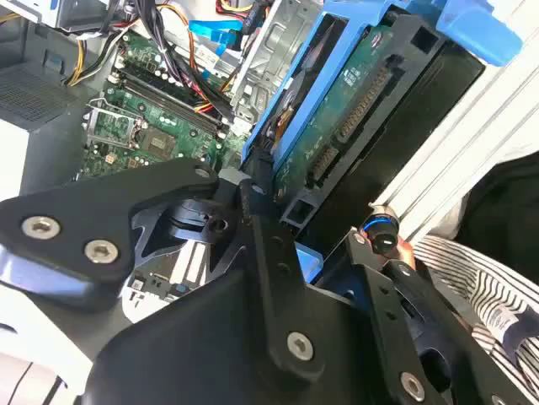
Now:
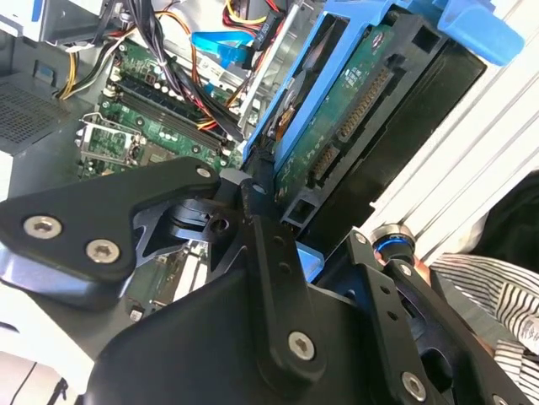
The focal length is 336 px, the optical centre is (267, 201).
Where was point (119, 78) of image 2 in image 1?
[123, 65]
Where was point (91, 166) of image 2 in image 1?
[96, 149]
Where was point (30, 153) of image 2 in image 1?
[43, 132]
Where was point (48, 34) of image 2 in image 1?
[63, 21]
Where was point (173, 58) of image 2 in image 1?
[173, 46]
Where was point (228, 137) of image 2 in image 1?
[223, 121]
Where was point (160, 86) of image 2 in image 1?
[160, 73]
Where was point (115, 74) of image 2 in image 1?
[119, 62]
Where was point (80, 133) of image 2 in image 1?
[87, 117]
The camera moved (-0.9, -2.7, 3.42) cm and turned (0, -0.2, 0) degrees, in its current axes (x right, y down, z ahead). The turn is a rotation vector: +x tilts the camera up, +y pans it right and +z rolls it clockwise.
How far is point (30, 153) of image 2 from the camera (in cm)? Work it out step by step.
Same point in image 1: (43, 132)
Lens distortion: small
Without the rotation = (43, 132) rotated by (0, 0.2, 0) degrees = (45, 132)
Disparity in y = 132 - 153 = -21 px
Pixels from centre = 132 - 201 = -69 px
Depth = (focal length · move down - pixels from centre · move ahead) / disparity = (336 · (-2.7) - (-69) · 3.42) / (-21) = (-907.2 - (-235.98)) / (-21) = -671.22 / (-21) = 32.0 cm
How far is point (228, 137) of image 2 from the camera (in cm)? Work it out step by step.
Same point in image 1: (223, 121)
Lens distortion: small
Without the rotation = (223, 121) rotated by (0, 0.2, 0) degrees = (224, 121)
Disparity in y = 121 - 137 = -16 px
Pixels from centre = 121 - 201 = -80 px
Depth = (focal length · move down - pixels from centre · move ahead) / disparity = (336 · (-2.7) - (-80) · 3.42) / (-16) = (-907.2 - (-273.6)) / (-16) = -633.6 / (-16) = 39.6 cm
